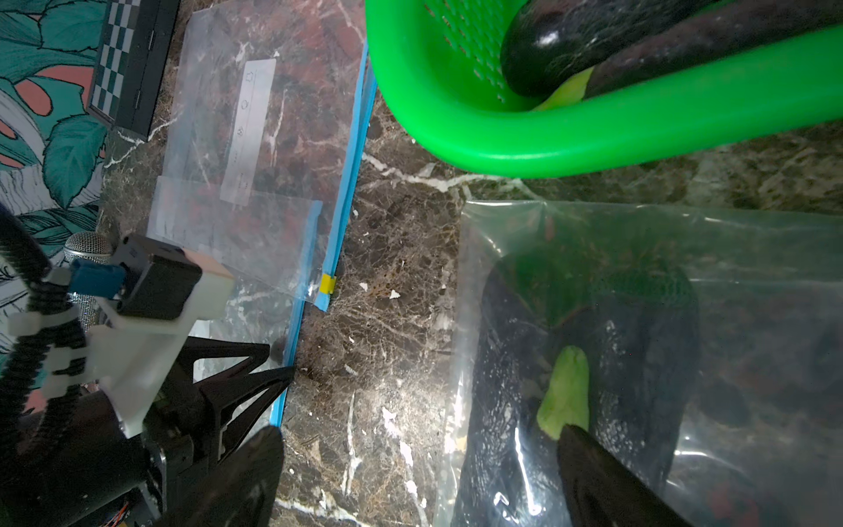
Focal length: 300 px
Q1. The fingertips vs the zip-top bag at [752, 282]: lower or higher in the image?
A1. The fingertips are lower in the image.

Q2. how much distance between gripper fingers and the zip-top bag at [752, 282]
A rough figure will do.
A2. About 15 cm straight-line.

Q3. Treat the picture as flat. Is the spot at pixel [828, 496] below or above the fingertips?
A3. In the picture, the spot at pixel [828, 496] is below the fingertips.

